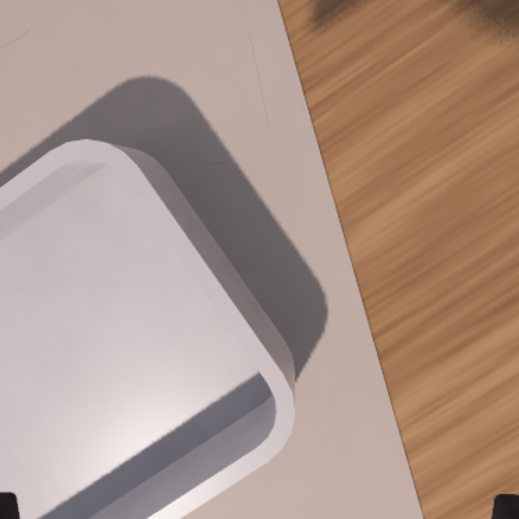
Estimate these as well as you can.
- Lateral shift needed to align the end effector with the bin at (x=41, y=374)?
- left by 9.9 centimeters
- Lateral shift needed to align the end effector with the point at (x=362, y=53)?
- right by 4.8 centimeters
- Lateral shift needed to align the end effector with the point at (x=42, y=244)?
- left by 9.7 centimeters
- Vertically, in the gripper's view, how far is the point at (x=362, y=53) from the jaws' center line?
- up by 5.5 centimeters
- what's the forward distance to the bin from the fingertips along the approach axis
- roughly 17.5 centimeters
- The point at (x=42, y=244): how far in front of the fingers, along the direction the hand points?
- roughly 19.2 centimeters
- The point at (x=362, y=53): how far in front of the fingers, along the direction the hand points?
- roughly 21.0 centimeters
